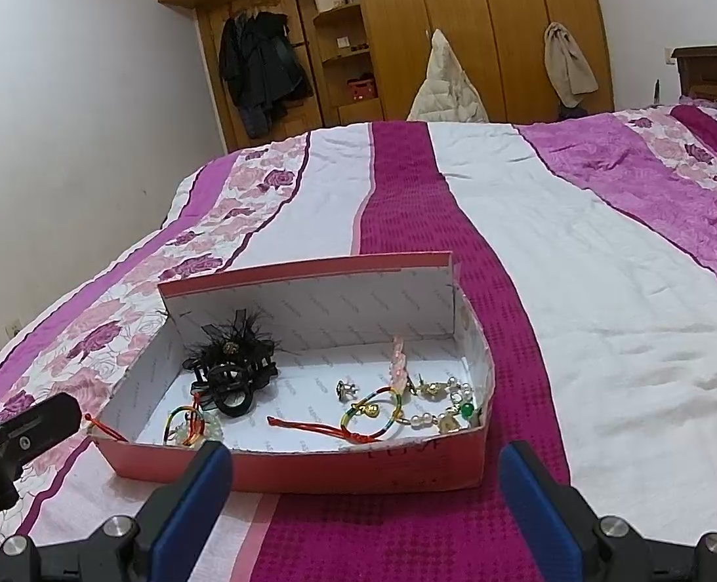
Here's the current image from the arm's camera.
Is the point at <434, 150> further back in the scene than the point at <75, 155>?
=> No.
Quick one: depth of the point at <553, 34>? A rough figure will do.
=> 1974 mm.
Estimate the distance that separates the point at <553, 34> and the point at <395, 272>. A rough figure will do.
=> 2636 mm.
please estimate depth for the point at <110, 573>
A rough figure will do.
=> 50 mm.
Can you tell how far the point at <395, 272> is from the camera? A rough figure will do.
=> 322 mm.
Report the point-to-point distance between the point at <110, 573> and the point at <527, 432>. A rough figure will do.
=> 244 mm.
